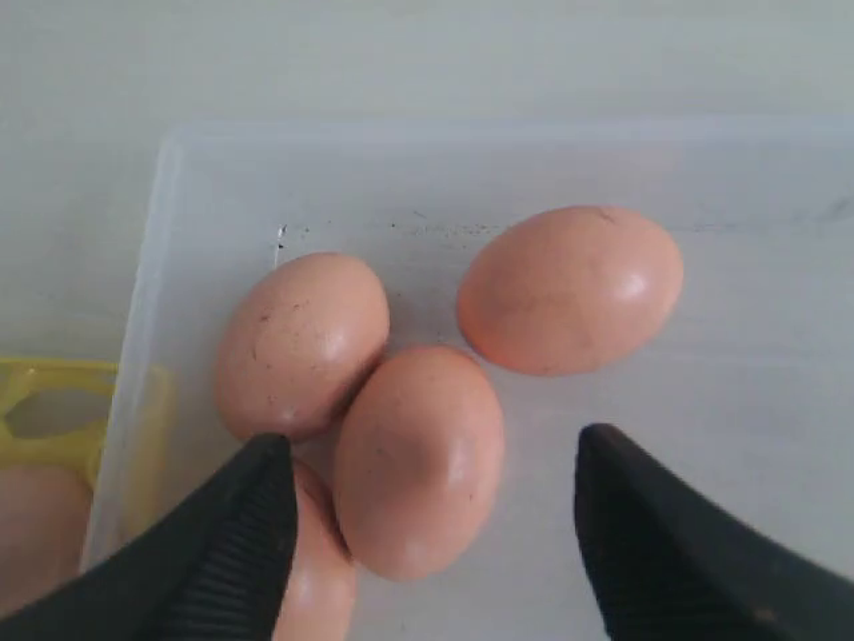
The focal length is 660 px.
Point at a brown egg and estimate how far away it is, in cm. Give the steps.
Location: (577, 286)
Endpoints: (457, 306), (682, 274)
Size in pixels = √((682 − 457)² + (306 − 274)²) = 227 px
Physical size ≈ 5.7 cm
Depth = focal length × physical size ÷ size in pixels = 660 × 5.7 ÷ 227 = 16.6 cm
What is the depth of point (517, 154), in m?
0.16
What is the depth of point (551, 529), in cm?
18.8
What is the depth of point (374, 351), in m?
0.18
